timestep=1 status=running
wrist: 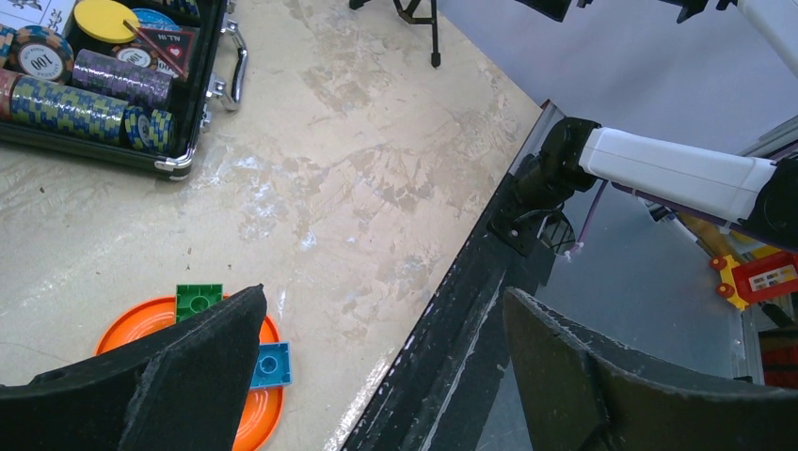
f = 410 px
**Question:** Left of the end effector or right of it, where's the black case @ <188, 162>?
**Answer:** left

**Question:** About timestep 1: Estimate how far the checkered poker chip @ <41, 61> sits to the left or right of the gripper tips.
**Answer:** left 0.285 m

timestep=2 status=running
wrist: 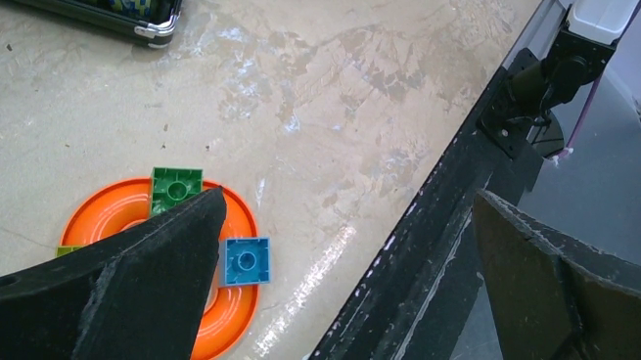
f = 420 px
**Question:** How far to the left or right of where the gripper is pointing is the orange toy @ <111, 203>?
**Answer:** left 0.169 m

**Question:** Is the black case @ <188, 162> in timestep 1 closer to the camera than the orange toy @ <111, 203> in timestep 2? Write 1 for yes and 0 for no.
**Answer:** 0

